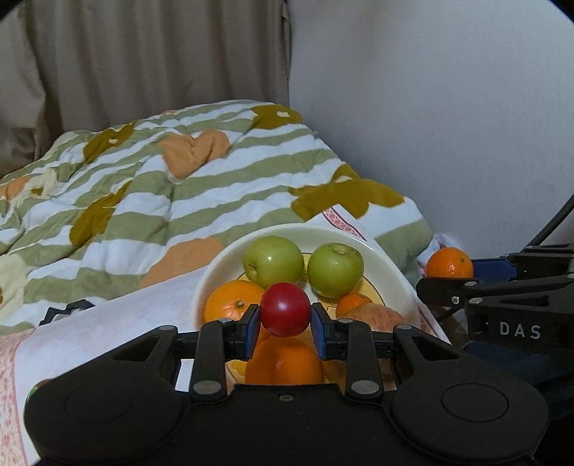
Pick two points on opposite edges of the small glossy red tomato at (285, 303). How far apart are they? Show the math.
True size ≈ 3.1 cm
Endpoints: (285, 282), (285, 337)
Apparent size = 337 − 282 = 55 px
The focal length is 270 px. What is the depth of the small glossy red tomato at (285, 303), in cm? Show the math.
Depth = focal length × true size / apparent size = 270 × 3.1 / 55 = 15.2 cm
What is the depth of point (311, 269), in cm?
23.8
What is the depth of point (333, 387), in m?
0.06
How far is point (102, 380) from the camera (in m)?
0.05
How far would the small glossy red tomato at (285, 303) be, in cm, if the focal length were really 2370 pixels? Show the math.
Depth = focal length × true size / apparent size = 2370 × 3.1 / 55 = 133.6 cm
